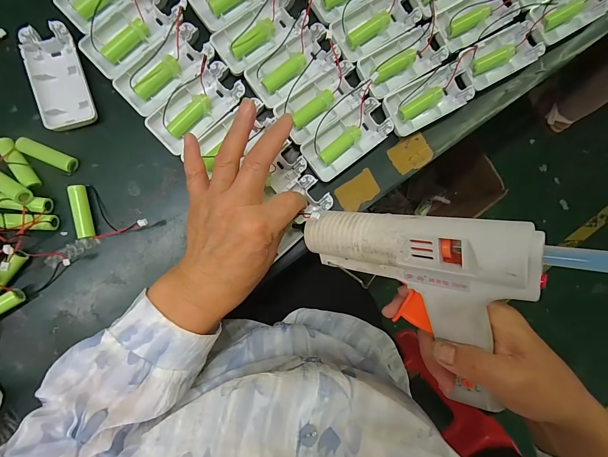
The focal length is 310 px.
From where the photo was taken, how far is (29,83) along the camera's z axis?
283 mm

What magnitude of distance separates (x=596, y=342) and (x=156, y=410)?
5.268 feet

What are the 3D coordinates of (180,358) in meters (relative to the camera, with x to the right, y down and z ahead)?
(-0.098, 0.103, 0.245)

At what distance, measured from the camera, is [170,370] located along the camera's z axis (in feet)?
0.799

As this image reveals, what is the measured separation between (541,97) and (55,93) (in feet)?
4.166

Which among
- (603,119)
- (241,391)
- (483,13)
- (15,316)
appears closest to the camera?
(241,391)

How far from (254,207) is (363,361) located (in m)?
0.213

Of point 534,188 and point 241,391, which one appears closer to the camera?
point 241,391

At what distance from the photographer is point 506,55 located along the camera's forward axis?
12.76 inches

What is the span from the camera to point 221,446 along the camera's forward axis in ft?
0.674

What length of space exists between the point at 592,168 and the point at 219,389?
1.379 meters

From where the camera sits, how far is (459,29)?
0.324 meters

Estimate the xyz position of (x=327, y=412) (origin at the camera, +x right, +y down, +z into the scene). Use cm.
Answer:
(1.8, 14.1, 23.6)

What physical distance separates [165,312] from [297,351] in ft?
0.525

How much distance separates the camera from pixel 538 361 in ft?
0.720

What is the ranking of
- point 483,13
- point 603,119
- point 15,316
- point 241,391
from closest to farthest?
point 241,391, point 15,316, point 483,13, point 603,119

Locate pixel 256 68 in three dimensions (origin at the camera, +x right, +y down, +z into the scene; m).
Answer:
(-0.047, -0.156, 0.303)

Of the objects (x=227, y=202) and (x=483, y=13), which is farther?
(x=483, y=13)

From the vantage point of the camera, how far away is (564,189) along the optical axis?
1072 millimetres

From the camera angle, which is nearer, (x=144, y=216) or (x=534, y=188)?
(x=144, y=216)

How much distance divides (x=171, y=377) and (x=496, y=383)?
0.789ft

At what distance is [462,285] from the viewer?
0.210 m

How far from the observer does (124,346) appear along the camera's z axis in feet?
0.772
